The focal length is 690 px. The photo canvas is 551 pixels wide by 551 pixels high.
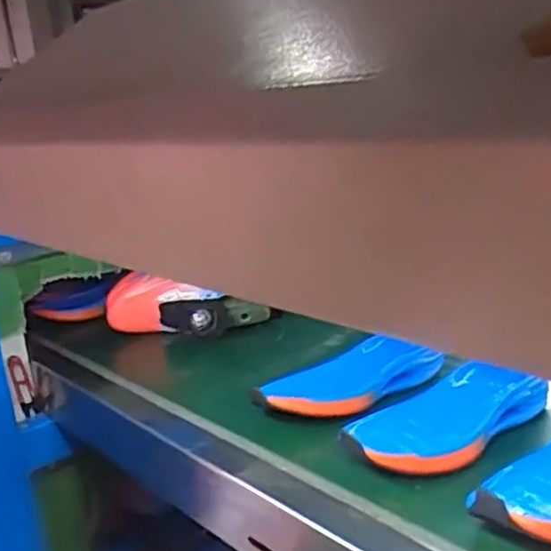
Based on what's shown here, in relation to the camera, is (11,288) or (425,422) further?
(11,288)

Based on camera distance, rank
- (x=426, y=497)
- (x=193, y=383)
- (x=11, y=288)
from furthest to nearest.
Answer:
(x=193, y=383) → (x=11, y=288) → (x=426, y=497)

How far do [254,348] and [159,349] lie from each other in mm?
144

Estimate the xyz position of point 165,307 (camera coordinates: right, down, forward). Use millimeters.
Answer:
(-155, 46, 980)

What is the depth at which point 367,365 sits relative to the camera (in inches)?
29.67

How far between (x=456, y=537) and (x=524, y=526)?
2.79 inches

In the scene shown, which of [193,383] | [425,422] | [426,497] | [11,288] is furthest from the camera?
[193,383]

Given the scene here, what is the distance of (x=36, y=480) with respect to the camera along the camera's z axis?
100.0 cm

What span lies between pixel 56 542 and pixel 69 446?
21.6 centimetres

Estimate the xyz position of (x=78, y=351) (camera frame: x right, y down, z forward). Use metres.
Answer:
(-0.295, 0.114, 1.047)

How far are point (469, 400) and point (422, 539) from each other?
0.612ft

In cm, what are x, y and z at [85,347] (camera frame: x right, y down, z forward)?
(-28.4, 10.8, 104.5)

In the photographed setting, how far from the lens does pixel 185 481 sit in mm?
694

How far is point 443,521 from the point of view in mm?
539

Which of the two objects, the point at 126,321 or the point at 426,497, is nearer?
the point at 426,497

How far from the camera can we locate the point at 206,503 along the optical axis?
2.278ft

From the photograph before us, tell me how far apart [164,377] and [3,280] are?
0.264 m

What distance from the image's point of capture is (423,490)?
576mm

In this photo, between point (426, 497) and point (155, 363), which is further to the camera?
point (155, 363)

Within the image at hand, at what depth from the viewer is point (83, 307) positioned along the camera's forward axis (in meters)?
1.084

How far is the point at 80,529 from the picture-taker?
3.533 feet

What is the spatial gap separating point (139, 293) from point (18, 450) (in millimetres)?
270

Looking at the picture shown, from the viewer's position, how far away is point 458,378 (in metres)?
0.690
